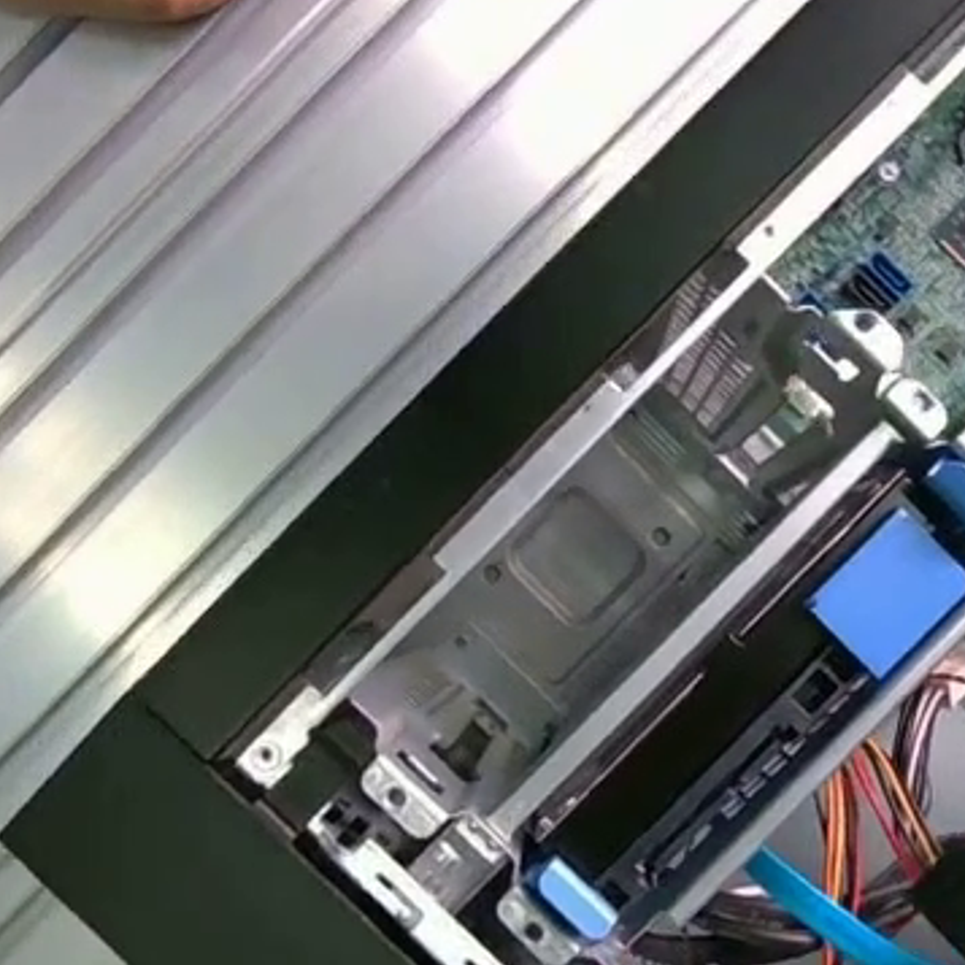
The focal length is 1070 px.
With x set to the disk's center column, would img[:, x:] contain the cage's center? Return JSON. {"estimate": "no"}
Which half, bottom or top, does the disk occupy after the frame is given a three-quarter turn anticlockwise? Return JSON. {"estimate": "bottom"}
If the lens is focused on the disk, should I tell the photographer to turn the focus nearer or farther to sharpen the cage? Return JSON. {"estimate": "farther"}
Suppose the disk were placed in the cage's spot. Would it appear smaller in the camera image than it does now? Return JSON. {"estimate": "yes"}
